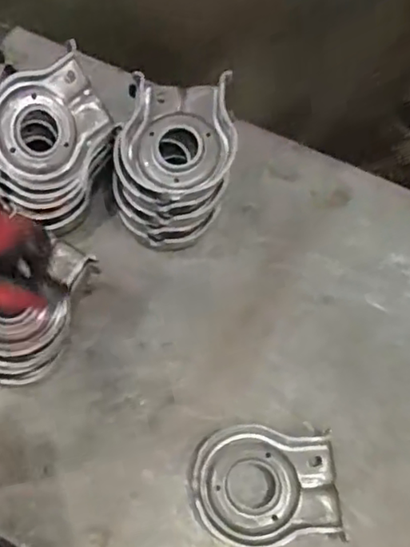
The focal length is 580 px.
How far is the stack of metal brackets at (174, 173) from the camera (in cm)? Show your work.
Opposite edges: (174, 86), (174, 252)
Actual size ≈ 16.6 cm
Size in the image = 252 - 86 = 166 px
Depth = focal length × actual size / size in the image = 580 × 16.6 / 166 = 58.0 cm
